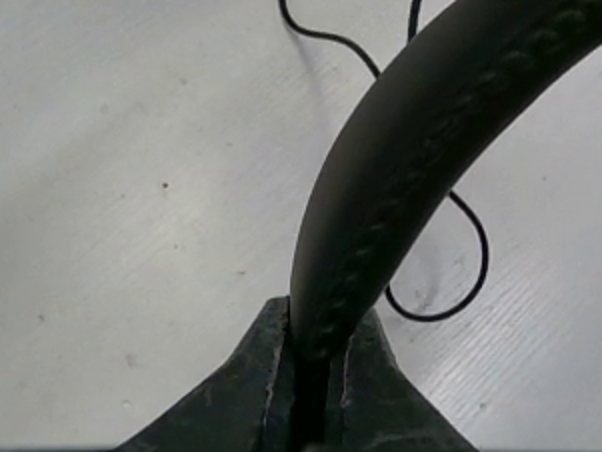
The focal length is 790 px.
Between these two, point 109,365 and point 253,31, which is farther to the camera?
point 253,31

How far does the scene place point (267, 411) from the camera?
93 millimetres

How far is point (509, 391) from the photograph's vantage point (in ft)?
1.30

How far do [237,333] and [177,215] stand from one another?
64 mm

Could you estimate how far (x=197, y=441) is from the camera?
8.4 cm

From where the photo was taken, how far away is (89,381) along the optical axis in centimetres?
36.8

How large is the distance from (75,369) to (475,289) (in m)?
0.20

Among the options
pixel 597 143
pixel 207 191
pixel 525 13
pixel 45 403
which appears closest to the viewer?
pixel 525 13

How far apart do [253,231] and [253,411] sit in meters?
0.30

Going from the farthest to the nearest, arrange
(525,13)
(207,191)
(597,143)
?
(597,143)
(207,191)
(525,13)

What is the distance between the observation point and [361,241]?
0.10 m

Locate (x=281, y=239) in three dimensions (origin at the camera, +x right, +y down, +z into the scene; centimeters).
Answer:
(-0.9, 0.6, 39.1)

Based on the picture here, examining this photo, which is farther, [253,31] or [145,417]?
[253,31]

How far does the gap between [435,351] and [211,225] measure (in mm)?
129

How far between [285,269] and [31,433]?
13.8cm

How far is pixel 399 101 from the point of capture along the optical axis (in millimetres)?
104

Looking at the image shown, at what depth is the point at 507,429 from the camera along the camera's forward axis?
39.4cm

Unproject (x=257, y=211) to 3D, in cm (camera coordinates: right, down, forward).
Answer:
(-2.1, -0.7, 39.1)

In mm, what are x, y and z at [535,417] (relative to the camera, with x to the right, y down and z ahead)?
(121, 99, 398)

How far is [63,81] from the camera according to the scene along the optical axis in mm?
386

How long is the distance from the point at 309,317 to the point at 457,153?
0.102 ft

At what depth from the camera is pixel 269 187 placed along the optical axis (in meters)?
0.39
